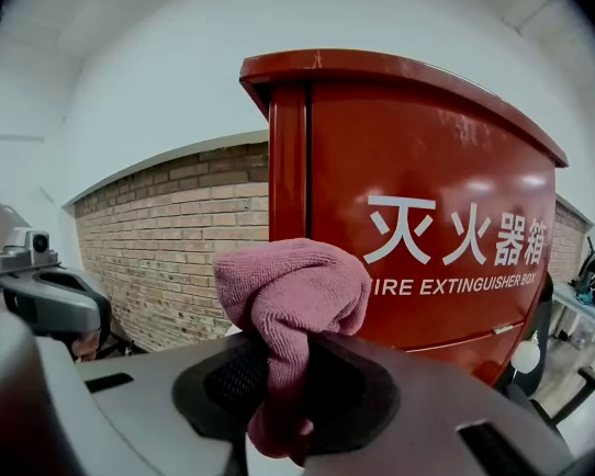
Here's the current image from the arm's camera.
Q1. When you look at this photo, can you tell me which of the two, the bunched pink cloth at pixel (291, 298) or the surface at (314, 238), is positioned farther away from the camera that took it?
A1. the surface at (314, 238)

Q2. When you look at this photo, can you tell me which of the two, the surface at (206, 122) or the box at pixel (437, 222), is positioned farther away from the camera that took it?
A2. the surface at (206, 122)

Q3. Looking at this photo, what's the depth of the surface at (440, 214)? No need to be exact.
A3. about 0.09 meters

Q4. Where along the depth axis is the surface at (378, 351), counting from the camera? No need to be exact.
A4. about 0.06 meters

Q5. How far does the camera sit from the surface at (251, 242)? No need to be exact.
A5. about 0.67 meters

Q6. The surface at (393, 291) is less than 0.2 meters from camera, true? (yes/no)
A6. yes

